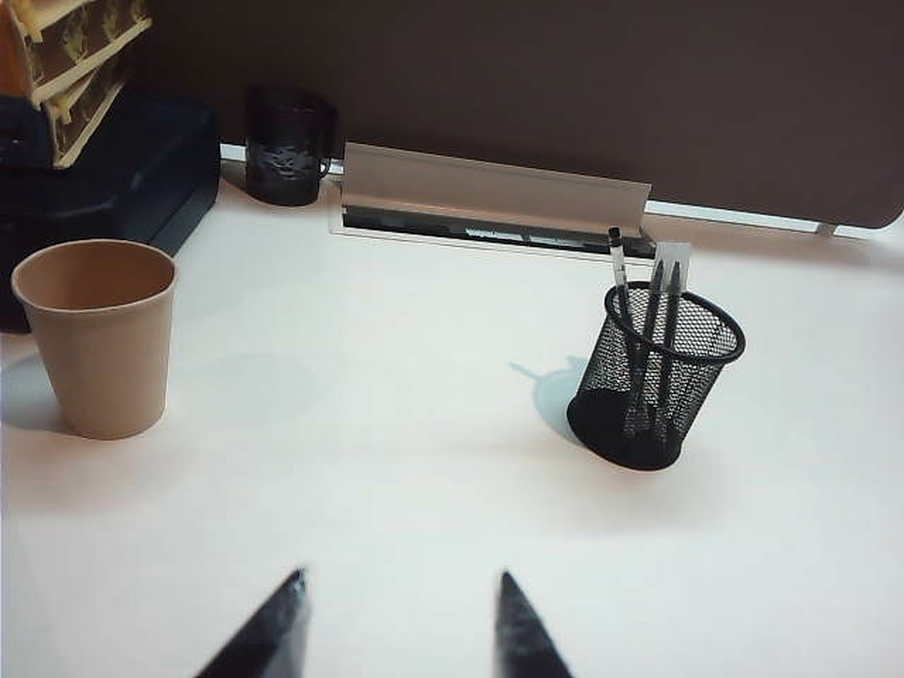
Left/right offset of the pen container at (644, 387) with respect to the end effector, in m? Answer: right 0.119
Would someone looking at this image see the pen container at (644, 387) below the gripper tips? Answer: no
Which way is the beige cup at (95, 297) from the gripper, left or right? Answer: left
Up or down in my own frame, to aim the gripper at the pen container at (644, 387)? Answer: down
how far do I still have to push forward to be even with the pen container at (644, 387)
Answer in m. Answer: 0.273
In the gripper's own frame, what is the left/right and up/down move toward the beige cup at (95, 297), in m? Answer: left 0.204, down 0.077
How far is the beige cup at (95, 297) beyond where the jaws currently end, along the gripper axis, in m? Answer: 0.267
